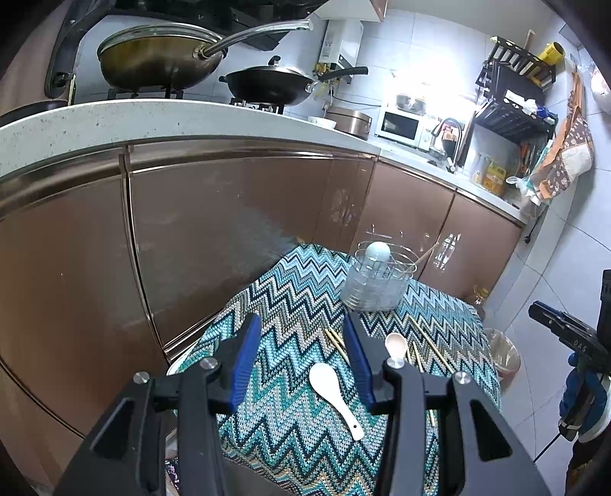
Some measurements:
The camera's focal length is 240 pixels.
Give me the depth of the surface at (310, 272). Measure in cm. Approximately 57.9 centimetres
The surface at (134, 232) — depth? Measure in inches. Approximately 8.9 inches
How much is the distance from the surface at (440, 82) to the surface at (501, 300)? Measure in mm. Approximately 1522 millimetres
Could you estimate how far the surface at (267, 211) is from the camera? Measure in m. Approximately 0.464 metres
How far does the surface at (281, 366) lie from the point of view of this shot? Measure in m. Approximately 0.333 metres
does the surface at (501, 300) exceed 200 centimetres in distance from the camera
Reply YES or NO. NO
